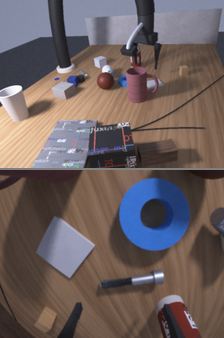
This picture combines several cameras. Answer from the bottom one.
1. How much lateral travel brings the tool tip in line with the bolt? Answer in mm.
14 mm to the right
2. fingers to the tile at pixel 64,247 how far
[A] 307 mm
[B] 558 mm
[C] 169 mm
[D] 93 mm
D
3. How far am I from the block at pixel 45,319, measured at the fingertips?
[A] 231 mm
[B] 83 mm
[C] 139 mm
C
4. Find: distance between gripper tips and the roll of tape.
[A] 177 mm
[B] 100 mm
B
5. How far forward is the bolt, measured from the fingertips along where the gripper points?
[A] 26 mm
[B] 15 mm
A
